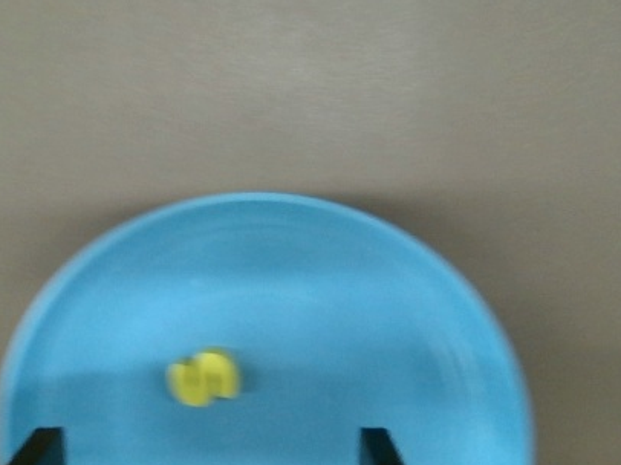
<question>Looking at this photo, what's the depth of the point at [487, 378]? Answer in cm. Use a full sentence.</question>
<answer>The point at [487, 378] is at a depth of 22.2 cm.</answer>
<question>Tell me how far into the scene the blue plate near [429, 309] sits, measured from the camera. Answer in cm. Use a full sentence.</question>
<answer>The blue plate near [429, 309] lies at roughly 22.3 cm from the camera.</answer>
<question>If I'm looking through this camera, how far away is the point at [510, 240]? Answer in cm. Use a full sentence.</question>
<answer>In this image, the depth of the point at [510, 240] is roughly 23.8 cm.</answer>
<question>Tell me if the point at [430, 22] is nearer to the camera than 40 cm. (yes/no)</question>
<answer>Yes.</answer>
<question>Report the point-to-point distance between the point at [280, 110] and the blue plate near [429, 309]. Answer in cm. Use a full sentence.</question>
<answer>Measured point to point, the point at [280, 110] and the blue plate near [429, 309] are 9.3 cm apart.</answer>
